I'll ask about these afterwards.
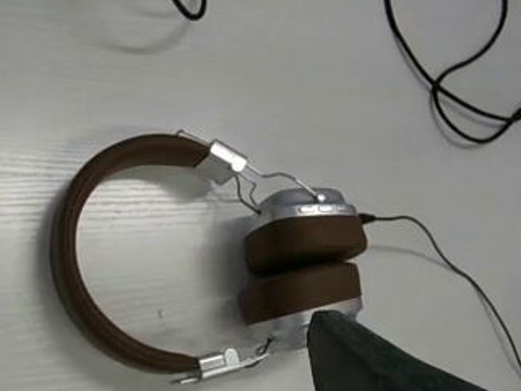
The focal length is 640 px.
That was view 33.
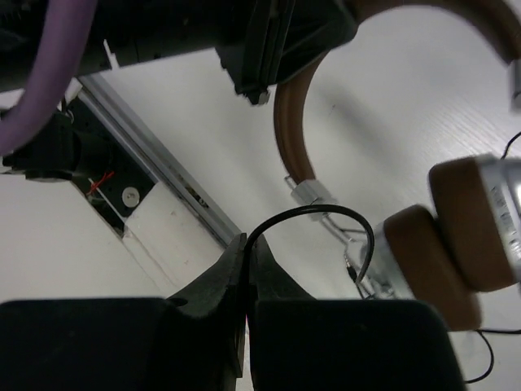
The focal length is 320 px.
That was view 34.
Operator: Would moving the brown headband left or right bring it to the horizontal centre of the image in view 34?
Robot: left
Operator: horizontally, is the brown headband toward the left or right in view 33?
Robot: left
